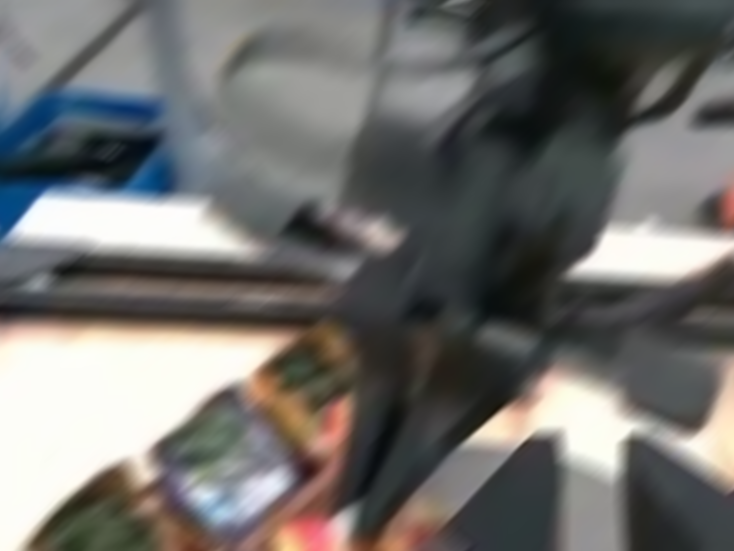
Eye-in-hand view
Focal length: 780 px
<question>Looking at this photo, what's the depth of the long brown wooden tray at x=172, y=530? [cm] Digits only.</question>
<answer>40.1</answer>
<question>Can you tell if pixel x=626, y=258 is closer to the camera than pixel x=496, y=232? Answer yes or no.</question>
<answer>No.</answer>
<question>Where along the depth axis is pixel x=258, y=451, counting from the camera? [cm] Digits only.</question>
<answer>44.1</answer>
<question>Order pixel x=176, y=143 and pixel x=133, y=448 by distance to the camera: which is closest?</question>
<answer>pixel x=133, y=448</answer>
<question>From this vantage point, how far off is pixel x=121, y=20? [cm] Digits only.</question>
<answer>365.0</answer>
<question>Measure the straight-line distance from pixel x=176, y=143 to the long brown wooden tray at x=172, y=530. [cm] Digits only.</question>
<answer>199.6</answer>
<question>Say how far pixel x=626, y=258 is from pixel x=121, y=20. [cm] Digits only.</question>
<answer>336.2</answer>
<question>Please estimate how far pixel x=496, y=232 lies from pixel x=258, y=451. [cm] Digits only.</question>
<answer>26.2</answer>
